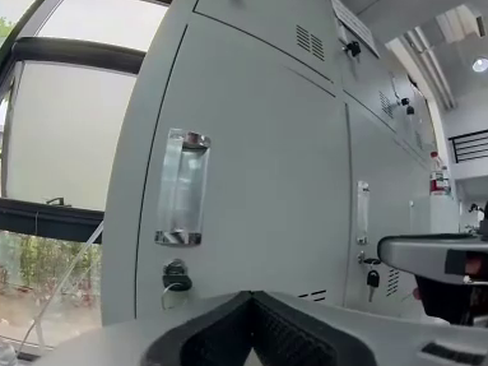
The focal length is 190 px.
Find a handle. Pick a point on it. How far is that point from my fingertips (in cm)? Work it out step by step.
Where the fingertips would meet: at (260, 287), depth ≈ 11.0 cm
Handle: at (182, 186), depth ≈ 17.2 cm
Ahead = object depth − fingertip depth = 17.2 − 11.0 = 6.2 cm
Right of the fingertips ≈ -6.8 cm
Down from the fingertips ≈ -6.4 cm
Total distance = √(ahead² + right² + down²) = √(6.2² + (-6.8)² + (-6.4)²) = 11.2 cm
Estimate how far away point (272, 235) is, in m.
0.21
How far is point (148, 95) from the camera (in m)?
0.16
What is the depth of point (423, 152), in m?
0.58
